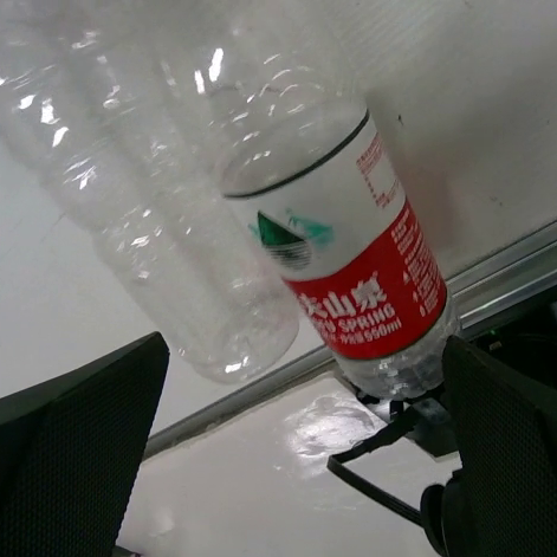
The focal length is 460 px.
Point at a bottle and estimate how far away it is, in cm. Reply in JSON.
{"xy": [258, 79], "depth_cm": 19.1}
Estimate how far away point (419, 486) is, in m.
0.39
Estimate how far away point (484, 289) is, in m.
0.25
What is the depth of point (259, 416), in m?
0.34
